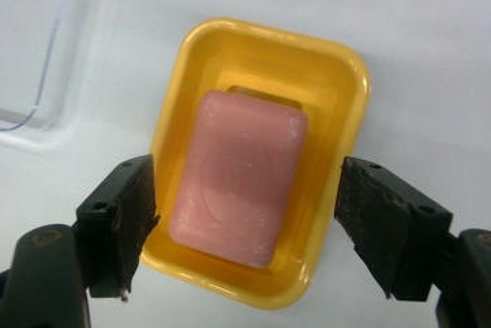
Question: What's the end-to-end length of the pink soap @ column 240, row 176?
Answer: 8 cm

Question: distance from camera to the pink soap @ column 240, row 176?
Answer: 14 cm

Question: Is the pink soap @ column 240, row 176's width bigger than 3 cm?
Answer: yes

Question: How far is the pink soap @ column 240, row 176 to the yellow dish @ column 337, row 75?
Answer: 7 cm

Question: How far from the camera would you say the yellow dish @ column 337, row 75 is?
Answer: 14 cm

